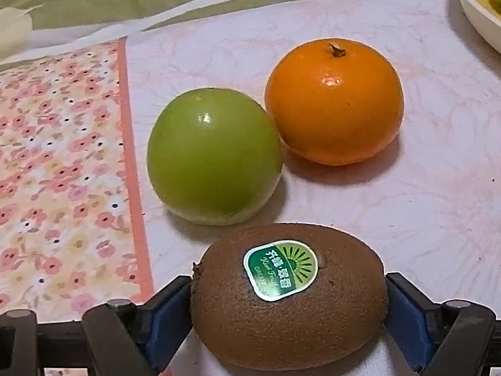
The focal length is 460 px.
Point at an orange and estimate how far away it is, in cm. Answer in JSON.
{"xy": [334, 102], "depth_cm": 18.2}
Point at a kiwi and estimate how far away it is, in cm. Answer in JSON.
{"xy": [289, 296], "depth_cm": 12.2}
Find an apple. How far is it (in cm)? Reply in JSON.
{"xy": [214, 156], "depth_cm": 16.6}
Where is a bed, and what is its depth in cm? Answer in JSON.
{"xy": [451, 194], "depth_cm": 19.9}
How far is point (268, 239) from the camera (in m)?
0.133
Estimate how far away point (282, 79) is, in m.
0.190
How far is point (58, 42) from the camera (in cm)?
61.9
